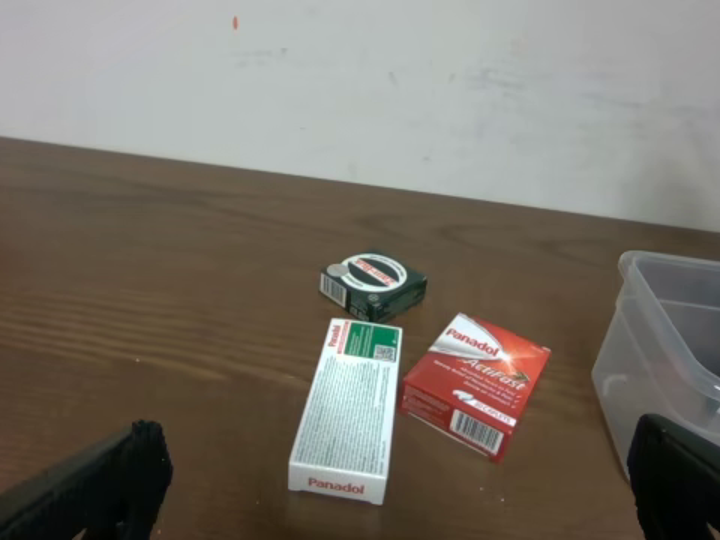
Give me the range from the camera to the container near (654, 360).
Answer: 0.253 m.
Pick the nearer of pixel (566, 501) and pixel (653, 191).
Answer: Pixel (566, 501).
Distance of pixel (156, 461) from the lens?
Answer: 0.094 m.
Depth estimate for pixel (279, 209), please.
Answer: 0.532 m.
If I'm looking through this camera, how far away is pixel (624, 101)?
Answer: 0.522 m.
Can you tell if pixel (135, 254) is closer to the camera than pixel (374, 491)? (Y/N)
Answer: N.
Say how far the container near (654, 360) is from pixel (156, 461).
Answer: 0.254 m.
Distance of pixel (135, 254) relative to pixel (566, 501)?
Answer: 0.384 m.
